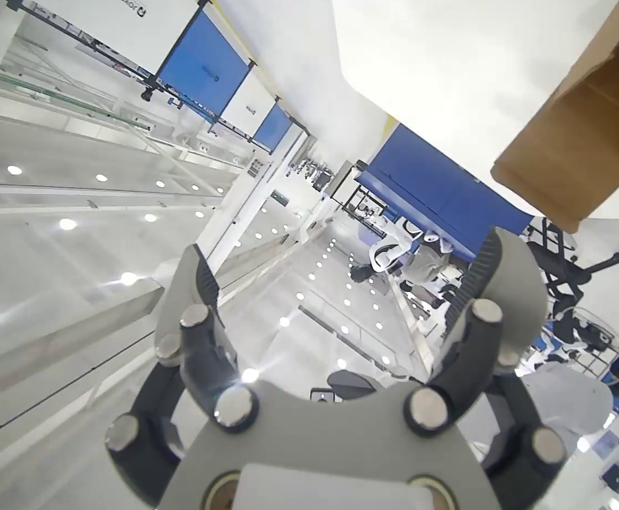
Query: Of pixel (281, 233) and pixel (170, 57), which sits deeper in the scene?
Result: Pixel (281, 233)
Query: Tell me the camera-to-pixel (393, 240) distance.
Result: Approx. 2.35 metres
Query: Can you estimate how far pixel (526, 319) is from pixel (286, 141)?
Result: Approx. 5.47 metres
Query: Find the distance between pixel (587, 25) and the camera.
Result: Approx. 0.17 metres
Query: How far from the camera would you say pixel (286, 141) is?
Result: Approx. 5.01 metres
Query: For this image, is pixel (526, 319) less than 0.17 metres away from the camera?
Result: Yes
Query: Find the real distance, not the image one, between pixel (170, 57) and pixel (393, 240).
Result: Approx. 2.91 metres
